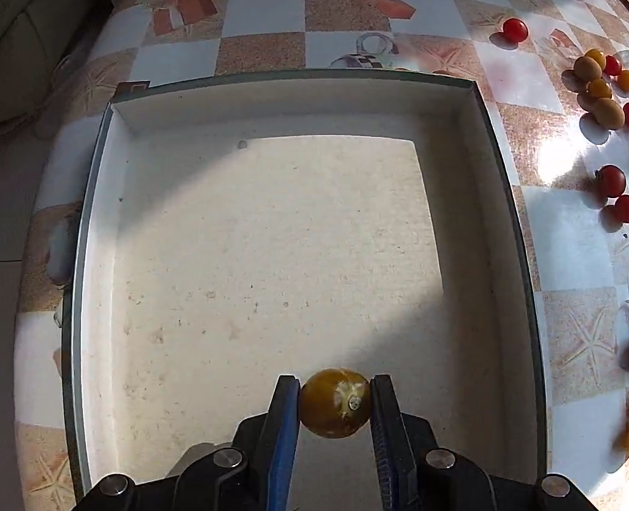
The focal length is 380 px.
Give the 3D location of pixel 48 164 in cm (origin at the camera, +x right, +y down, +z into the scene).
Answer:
(-18.4, -6.7, 21.0)

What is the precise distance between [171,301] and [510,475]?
0.639 ft

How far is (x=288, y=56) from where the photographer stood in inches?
9.32

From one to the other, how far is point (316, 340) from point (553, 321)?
134 millimetres

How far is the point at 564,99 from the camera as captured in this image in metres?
0.230

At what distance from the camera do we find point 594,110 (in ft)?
0.716

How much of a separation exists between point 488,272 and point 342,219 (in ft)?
0.273

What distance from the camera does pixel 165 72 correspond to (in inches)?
9.12

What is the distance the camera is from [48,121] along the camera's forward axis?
92.0 cm

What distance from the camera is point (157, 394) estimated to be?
16.8 cm

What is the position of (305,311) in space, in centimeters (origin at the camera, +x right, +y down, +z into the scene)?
(-0.4, 2.7, 18.0)

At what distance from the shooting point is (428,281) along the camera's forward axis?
7.29 inches

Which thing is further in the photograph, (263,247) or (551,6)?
(551,6)

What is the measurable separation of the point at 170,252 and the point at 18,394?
0.134 meters

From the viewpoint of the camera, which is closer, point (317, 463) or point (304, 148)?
point (317, 463)

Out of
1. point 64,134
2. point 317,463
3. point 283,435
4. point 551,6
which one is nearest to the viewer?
point 283,435

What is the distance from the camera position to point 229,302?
0.181 m

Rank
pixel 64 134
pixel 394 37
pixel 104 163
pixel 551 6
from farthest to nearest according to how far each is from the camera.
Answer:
1. pixel 551 6
2. pixel 394 37
3. pixel 64 134
4. pixel 104 163

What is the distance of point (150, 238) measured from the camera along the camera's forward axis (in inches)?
7.58

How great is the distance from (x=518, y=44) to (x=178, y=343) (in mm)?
330

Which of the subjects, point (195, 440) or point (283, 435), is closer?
point (283, 435)

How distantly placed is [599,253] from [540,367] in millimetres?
111

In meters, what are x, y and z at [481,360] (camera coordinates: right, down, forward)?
(0.084, 0.052, 0.173)
